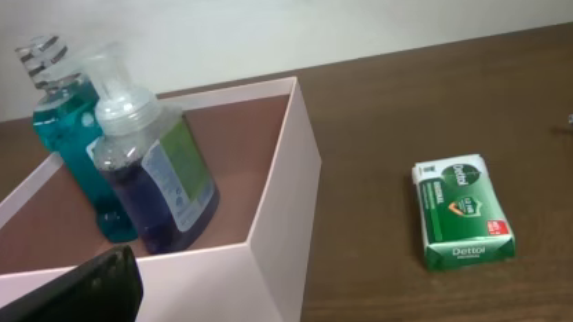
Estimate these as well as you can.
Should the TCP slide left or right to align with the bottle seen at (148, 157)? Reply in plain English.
In the photo, the bottle seen at (148, 157) is found to the left of the gripper.
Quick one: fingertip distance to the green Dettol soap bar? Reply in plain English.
Right now, the green Dettol soap bar is 212 mm from the gripper tips.
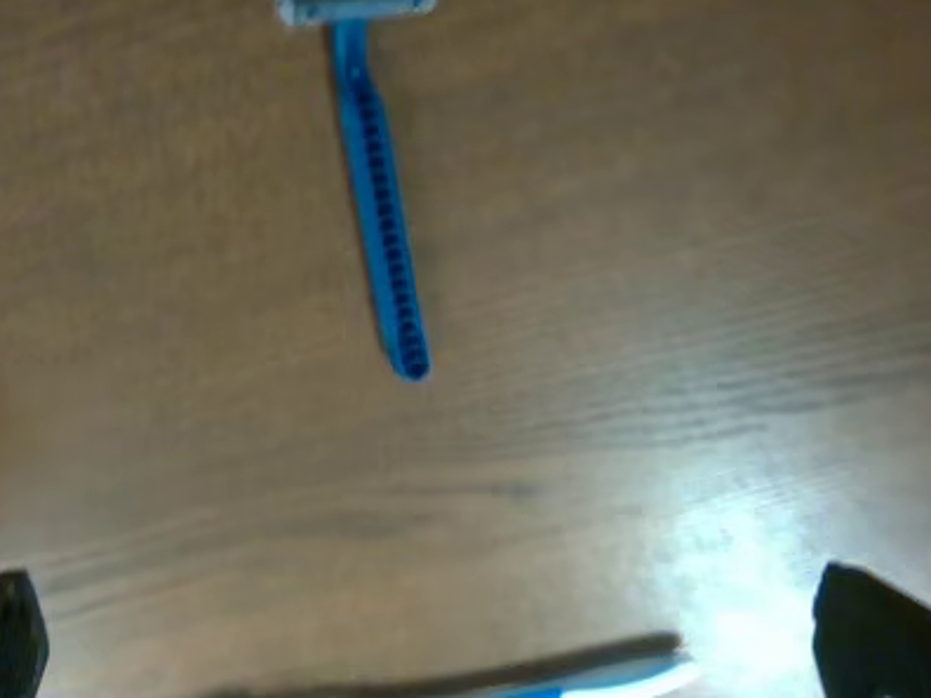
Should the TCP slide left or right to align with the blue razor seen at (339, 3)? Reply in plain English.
In the photo, the blue razor seen at (339, 3) is found to the left of the gripper.
